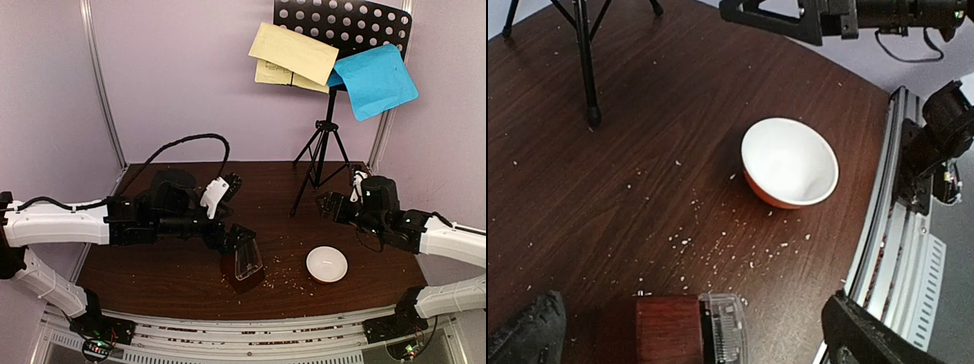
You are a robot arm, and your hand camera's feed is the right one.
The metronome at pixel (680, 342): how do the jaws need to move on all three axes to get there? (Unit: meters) 0.004 m to the left / 0.018 m down / 0.000 m back.
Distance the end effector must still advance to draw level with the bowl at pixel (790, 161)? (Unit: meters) 0.284 m.
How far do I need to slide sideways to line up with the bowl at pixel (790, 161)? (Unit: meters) 0.120 m to the right.
